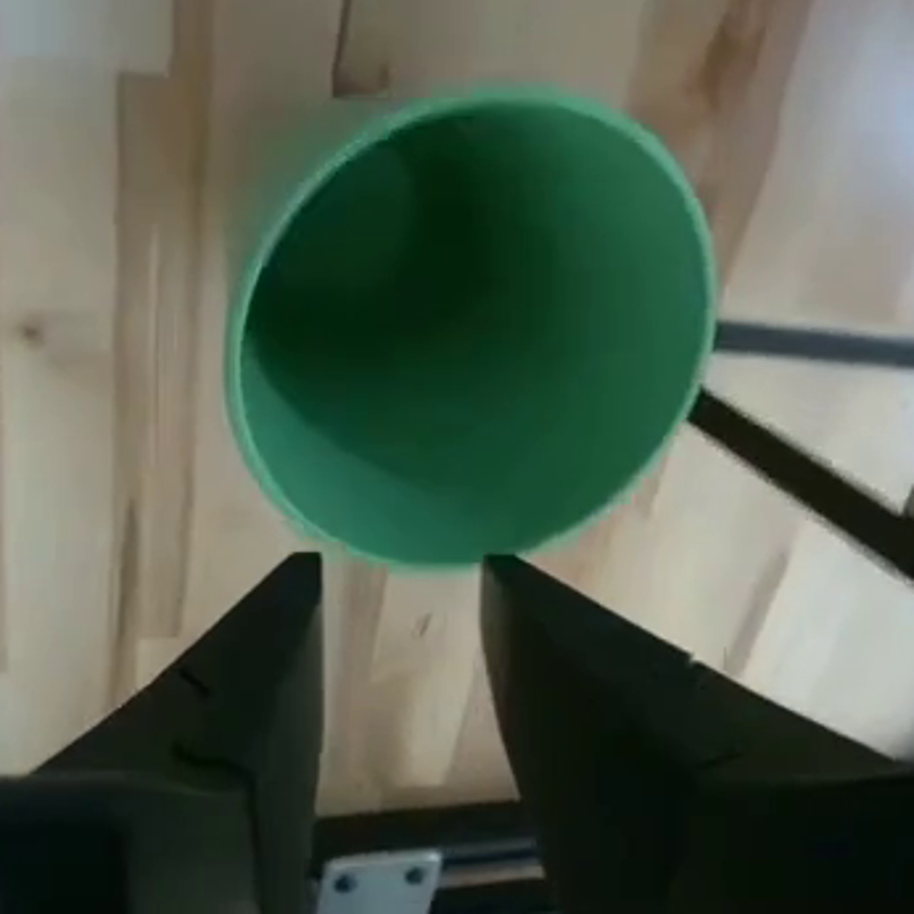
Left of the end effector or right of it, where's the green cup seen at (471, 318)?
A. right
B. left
A

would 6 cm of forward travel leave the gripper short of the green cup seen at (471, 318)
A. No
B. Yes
B

